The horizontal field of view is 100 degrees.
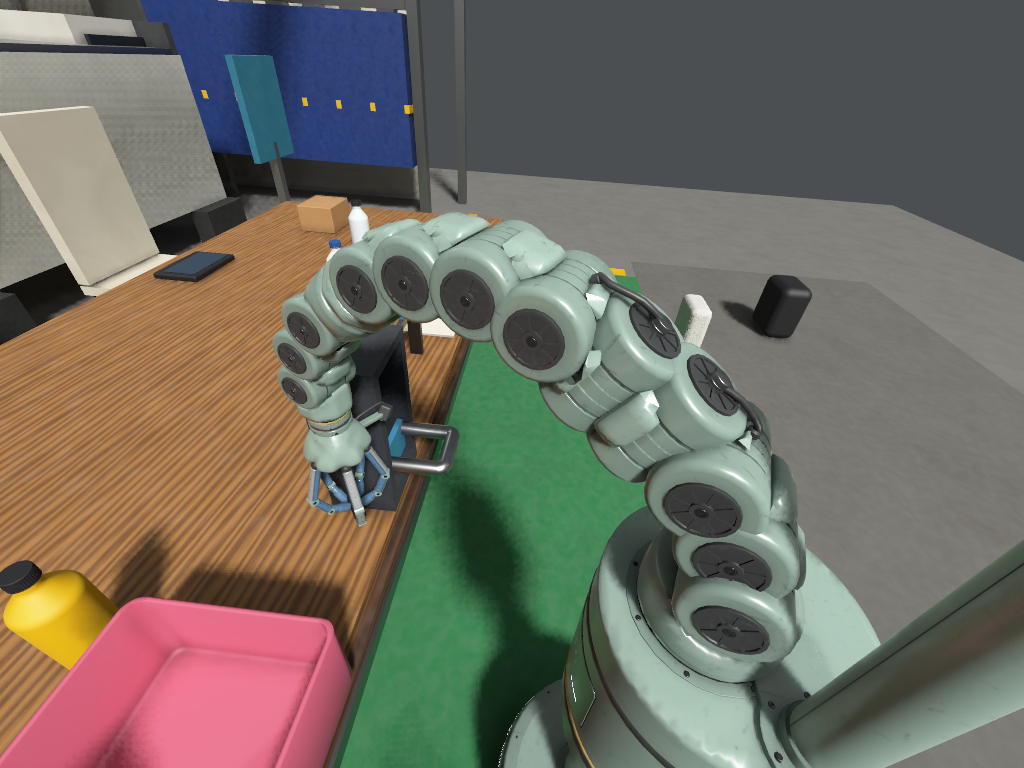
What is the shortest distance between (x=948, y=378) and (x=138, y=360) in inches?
171.69

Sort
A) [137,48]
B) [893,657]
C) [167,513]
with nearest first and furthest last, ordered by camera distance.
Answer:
[893,657]
[167,513]
[137,48]

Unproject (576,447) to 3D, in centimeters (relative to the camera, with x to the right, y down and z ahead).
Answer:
(32.6, 32.1, 215.9)

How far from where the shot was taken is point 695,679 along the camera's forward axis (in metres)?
0.401

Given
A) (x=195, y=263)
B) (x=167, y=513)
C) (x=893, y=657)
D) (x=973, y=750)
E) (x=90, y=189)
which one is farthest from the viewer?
(x=90, y=189)

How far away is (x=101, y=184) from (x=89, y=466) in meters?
2.089

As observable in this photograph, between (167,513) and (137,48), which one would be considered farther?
(137,48)

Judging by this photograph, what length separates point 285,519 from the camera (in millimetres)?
888

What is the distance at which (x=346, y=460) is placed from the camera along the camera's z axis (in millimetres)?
627

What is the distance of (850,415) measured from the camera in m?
2.494

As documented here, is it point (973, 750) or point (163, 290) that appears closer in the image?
point (973, 750)

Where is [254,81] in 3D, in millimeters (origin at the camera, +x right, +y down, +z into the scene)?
(-1475, -1733, 2448)

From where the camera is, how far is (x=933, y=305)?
3.834 m

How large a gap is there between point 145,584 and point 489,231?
2.973 ft

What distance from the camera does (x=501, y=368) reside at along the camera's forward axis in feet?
8.765

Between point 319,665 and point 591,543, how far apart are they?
134.7cm

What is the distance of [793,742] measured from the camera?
352mm

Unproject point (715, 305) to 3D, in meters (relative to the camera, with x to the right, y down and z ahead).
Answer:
(1.702, -0.657, 3.574)

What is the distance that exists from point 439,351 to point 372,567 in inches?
29.91

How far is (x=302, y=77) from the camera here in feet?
13.798

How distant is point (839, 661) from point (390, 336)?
76.2 centimetres

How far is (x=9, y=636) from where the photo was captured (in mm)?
690

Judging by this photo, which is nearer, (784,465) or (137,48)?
(784,465)
